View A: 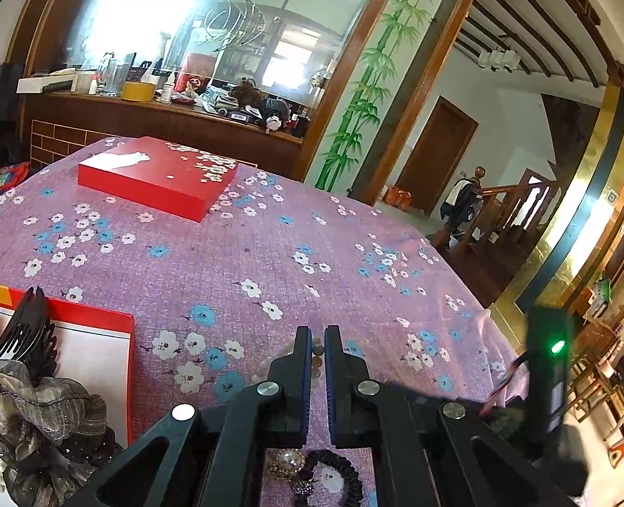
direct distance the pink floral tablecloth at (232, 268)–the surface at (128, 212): 17.3 cm
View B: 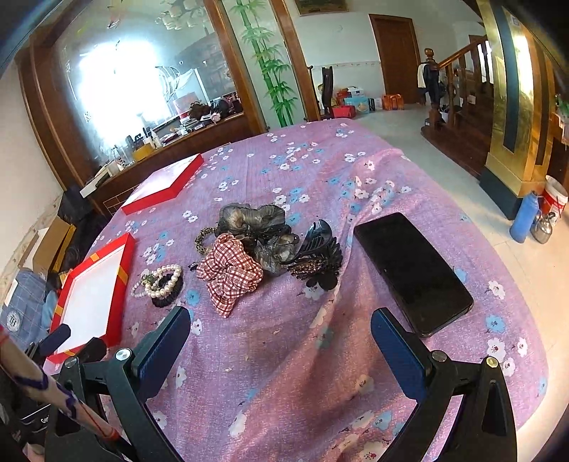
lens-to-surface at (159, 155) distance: 86.1 cm
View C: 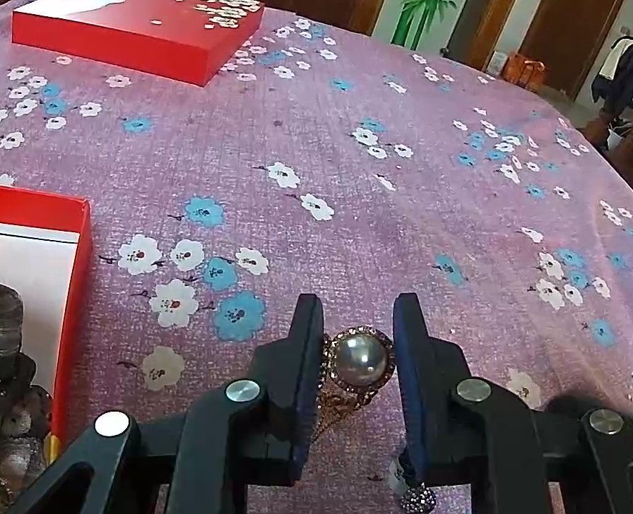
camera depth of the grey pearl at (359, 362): 11.0 cm
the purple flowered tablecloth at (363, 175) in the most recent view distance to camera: 31.9 cm
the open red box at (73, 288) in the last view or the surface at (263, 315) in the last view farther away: the surface at (263, 315) in the last view
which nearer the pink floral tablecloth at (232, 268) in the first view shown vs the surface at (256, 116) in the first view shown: the pink floral tablecloth at (232, 268) in the first view shown
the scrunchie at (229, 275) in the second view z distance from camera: 24.4 cm
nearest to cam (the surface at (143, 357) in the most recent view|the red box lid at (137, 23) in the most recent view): the surface at (143, 357) in the most recent view
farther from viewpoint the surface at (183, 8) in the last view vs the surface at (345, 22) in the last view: the surface at (345, 22) in the last view
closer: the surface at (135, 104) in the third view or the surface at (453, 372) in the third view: the surface at (453, 372) in the third view
